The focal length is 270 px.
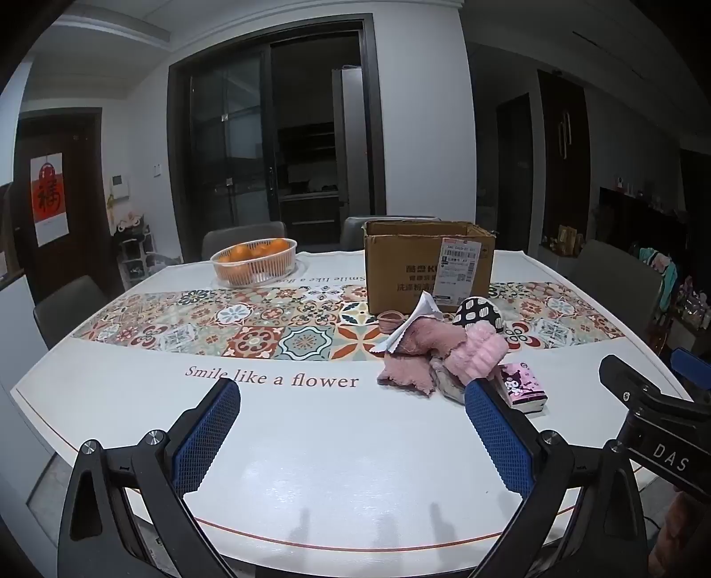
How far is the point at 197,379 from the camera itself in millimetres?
353

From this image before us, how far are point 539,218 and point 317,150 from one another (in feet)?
9.441

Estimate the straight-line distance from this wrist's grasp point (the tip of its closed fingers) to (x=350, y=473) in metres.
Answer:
0.163

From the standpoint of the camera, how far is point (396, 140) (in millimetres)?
1411

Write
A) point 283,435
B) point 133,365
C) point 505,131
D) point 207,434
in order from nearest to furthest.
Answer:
point 207,434, point 283,435, point 133,365, point 505,131

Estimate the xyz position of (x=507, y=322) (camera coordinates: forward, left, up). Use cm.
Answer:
(44.8, -28.7, -3.6)

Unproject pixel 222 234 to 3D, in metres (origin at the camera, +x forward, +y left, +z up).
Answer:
(0.958, 0.503, 0.264)

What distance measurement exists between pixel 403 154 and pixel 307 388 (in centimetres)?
153.3

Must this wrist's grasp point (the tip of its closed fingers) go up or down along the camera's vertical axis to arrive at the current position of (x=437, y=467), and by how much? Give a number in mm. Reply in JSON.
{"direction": "down", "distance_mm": 127}

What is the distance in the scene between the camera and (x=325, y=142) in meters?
3.219

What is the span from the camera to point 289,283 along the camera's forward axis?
2.233ft

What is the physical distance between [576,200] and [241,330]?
124.64 inches

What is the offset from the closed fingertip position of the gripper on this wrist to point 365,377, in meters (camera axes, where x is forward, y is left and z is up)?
(0.226, -0.018, -0.065)

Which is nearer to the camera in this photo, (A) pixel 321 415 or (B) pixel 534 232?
(A) pixel 321 415

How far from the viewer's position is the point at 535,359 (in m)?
0.346

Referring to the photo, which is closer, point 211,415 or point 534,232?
point 211,415

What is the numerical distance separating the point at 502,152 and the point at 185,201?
3688mm

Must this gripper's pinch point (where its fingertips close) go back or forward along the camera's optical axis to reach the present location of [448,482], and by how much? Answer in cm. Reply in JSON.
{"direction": "forward", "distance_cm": 7.6}

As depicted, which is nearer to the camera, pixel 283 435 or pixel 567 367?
pixel 283 435

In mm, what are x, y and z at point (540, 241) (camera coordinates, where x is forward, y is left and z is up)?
(2294, -1951, 629)

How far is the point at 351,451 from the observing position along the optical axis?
9.93 inches

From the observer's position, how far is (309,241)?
11.790 ft

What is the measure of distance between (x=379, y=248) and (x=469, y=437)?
1.034 ft

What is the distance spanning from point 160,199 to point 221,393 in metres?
2.258

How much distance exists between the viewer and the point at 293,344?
1.420ft

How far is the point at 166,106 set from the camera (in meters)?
1.287

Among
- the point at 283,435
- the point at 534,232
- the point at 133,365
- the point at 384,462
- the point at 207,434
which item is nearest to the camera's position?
the point at 207,434
